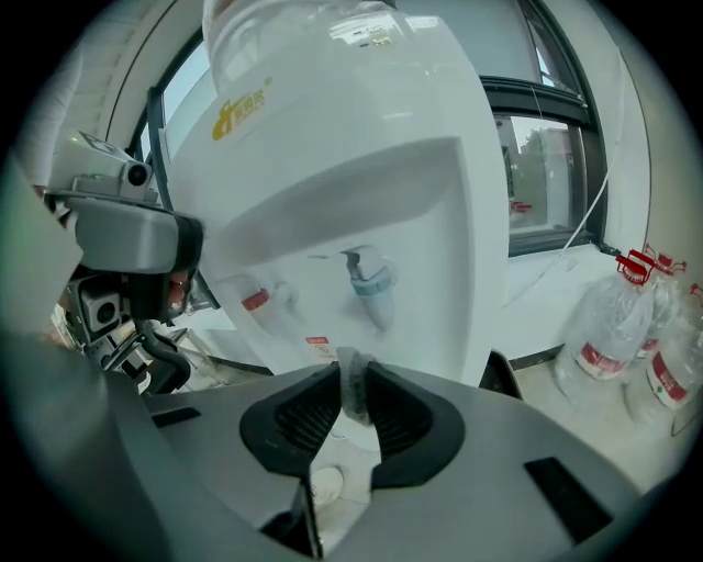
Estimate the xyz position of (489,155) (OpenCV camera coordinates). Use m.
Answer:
(0.081, -0.076, 0.068)

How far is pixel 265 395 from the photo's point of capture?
0.059 metres

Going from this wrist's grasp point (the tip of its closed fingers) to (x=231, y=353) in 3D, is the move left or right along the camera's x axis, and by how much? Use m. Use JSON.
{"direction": "left", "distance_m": 0.796}

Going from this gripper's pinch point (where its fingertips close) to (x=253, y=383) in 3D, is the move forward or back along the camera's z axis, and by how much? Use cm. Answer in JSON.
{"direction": "back", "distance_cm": 4.0}

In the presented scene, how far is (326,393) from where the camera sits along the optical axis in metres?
0.084

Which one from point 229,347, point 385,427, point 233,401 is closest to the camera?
point 233,401

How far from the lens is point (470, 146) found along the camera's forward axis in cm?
6.8

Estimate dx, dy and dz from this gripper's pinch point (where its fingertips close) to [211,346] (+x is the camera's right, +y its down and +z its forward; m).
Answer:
(-1.046, 0.421, 0.843)

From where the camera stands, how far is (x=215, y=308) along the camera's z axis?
44.76 inches

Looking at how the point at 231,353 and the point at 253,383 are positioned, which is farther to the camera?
the point at 231,353

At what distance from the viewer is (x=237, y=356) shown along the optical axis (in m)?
0.864

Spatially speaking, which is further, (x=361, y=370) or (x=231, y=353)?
(x=231, y=353)

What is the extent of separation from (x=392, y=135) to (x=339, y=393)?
160mm

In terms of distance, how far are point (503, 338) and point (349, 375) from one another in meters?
0.507

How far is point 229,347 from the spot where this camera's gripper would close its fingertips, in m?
1.138

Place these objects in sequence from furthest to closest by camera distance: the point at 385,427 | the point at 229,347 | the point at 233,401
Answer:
the point at 229,347
the point at 385,427
the point at 233,401

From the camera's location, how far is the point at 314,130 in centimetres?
7.7

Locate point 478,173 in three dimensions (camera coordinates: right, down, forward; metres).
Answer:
(0.076, -0.066, 0.077)

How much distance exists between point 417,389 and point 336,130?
0.141 m

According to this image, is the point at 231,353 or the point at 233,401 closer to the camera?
the point at 233,401

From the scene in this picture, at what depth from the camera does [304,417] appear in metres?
0.064

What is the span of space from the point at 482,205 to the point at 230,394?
0.566 feet

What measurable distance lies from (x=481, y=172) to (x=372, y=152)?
0.068m

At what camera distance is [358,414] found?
96mm

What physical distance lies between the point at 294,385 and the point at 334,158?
12.9 centimetres

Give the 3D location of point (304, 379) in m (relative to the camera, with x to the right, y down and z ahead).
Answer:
(-0.027, 0.053, 0.080)

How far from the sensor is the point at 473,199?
8.7 cm
